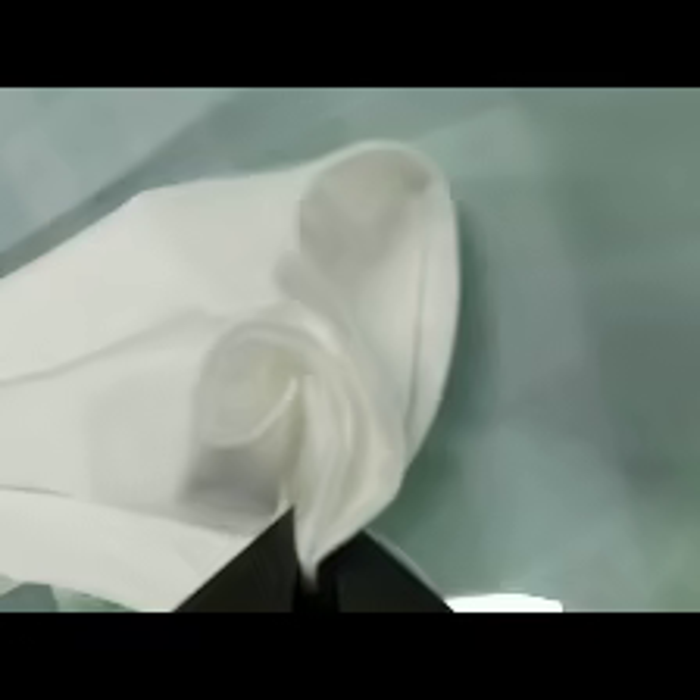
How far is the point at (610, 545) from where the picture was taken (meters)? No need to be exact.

roughly 0.16 meters

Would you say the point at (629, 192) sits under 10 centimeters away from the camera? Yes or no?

no

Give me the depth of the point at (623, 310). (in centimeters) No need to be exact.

roughly 14 centimeters

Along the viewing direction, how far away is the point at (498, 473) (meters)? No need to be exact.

roughly 0.18 meters

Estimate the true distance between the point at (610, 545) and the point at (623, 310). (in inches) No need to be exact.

roughly 2 inches

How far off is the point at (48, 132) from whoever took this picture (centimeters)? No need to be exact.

roughly 25 centimeters

